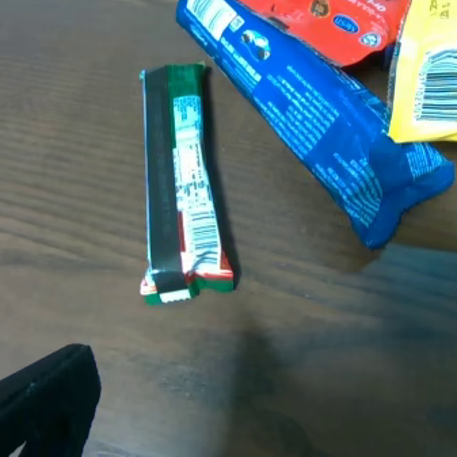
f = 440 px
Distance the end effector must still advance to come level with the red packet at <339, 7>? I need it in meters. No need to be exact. 0.17 metres
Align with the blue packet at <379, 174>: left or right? right
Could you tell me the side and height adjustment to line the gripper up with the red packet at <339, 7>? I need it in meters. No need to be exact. right 0.02 metres, up 0.07 metres
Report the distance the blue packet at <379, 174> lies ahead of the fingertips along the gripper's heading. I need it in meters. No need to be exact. 0.10 metres
